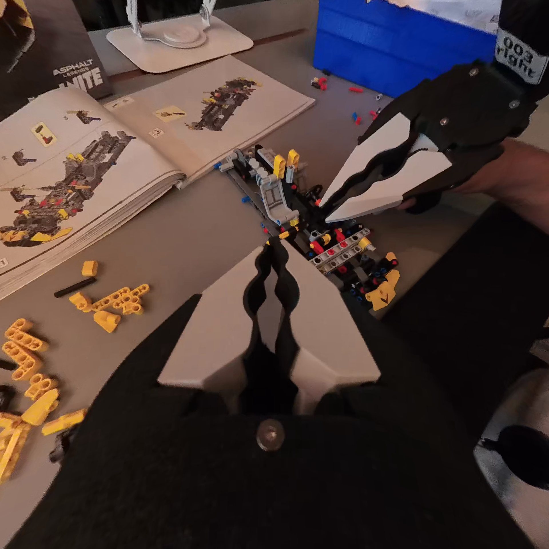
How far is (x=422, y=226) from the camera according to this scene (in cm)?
27.3

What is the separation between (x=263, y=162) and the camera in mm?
242

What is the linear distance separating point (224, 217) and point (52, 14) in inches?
11.47

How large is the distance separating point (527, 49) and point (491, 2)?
29.8 cm

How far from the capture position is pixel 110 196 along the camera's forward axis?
23.7cm

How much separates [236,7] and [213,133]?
46.4 centimetres

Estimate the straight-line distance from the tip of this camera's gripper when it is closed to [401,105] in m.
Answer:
0.174

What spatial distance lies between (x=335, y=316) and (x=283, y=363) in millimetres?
119

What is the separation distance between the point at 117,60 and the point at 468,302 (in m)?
0.600

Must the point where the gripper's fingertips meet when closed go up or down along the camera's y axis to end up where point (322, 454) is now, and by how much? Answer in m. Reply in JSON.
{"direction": "down", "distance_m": 0.051}

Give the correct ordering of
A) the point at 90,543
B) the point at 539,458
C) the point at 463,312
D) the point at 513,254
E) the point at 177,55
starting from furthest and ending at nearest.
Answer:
the point at 177,55
the point at 513,254
the point at 463,312
the point at 539,458
the point at 90,543

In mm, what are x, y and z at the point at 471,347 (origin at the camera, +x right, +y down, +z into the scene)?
(162, 60, 190)

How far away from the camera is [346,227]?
0.231 metres

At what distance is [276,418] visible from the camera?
0.173ft

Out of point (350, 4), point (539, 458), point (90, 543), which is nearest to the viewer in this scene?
point (90, 543)

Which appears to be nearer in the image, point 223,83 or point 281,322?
point 281,322

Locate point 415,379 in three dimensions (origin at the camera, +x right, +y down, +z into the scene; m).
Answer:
(0.039, 0.029, 0.065)

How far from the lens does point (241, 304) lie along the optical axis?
0.091 meters

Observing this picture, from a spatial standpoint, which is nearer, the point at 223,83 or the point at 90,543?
the point at 90,543

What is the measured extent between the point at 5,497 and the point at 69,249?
0.181 m

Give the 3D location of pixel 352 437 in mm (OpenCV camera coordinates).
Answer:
(17, 35, 49)

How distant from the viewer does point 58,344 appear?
18.4 centimetres

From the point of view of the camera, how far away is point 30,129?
0.262 m

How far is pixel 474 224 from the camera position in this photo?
0.274 m

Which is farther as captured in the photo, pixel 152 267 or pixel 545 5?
pixel 152 267

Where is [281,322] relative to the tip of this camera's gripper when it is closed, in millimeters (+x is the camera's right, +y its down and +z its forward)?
(6, 55, 43)

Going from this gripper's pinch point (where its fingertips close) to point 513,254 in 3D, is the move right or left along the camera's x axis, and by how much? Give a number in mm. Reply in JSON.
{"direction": "right", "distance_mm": 248}
